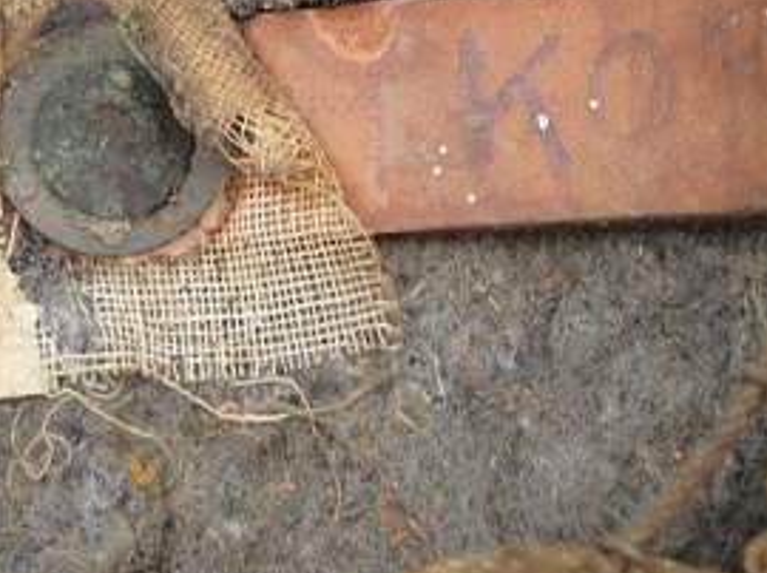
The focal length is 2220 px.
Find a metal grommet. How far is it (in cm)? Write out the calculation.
Location: (98, 143)
Endpoints: (38, 38), (157, 245)
Size in pixels = sqrt((157 - 38)**2 + (245 - 38)**2) = 239 px
Actual size ~ 2.5 cm
Depth = focal length * actual size / size in pixels = 2220 * 2.5 / 239 = 23.2 cm
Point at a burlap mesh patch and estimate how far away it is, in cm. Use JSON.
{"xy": [265, 234], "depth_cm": 23.2}
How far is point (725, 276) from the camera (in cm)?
23.0
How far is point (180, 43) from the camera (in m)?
0.227
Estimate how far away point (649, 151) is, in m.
0.223
